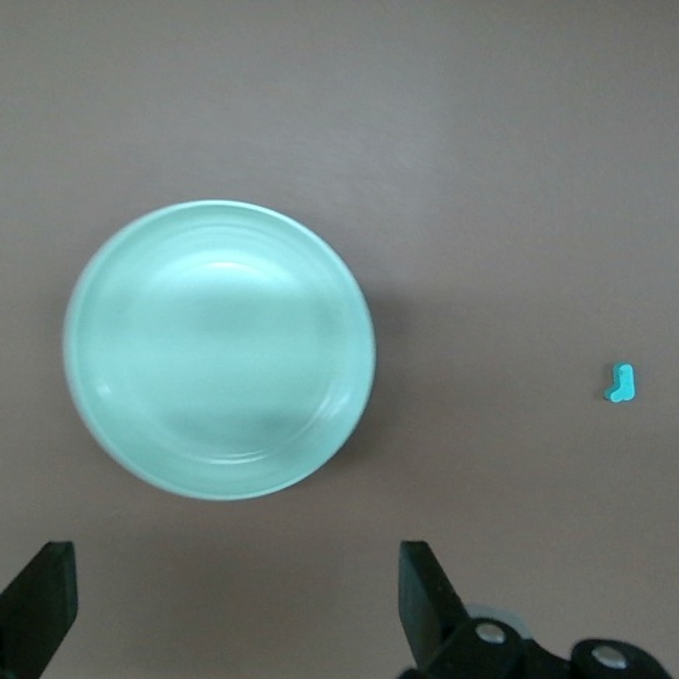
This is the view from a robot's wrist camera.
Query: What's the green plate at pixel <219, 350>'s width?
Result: 20.0 centimetres
